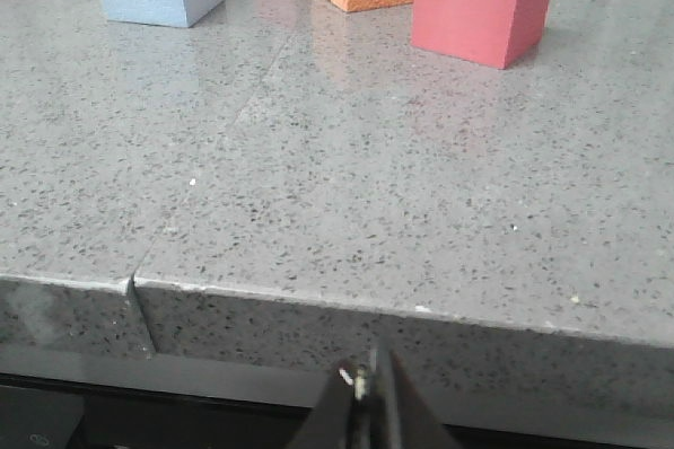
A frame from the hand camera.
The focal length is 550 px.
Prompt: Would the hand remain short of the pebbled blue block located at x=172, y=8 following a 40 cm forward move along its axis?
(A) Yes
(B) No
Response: B

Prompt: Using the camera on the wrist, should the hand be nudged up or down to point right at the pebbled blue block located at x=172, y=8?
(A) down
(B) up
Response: B

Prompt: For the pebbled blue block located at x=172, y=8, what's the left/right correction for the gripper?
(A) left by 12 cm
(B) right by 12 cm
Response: A

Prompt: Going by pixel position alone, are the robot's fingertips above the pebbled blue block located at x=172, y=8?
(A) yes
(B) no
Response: B

